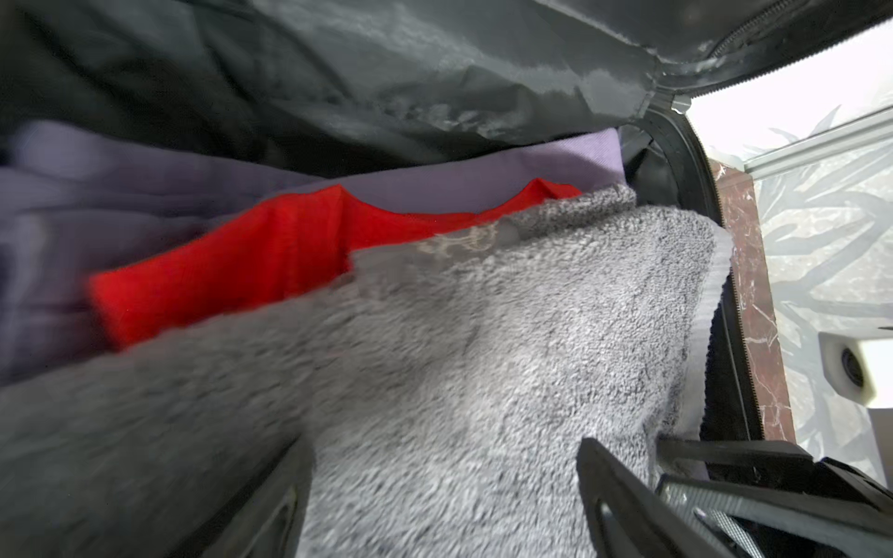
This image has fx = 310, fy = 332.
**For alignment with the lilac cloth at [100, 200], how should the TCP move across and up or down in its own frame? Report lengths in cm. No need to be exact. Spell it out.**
Left ten centimetres, then up seven centimetres

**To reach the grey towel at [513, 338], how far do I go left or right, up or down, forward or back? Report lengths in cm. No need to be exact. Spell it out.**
Right three centimetres, then up one centimetre, then forward four centimetres

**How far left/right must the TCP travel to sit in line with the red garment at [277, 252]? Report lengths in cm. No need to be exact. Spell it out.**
Left six centimetres

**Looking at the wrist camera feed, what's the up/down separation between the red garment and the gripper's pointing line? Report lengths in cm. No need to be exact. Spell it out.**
Up four centimetres

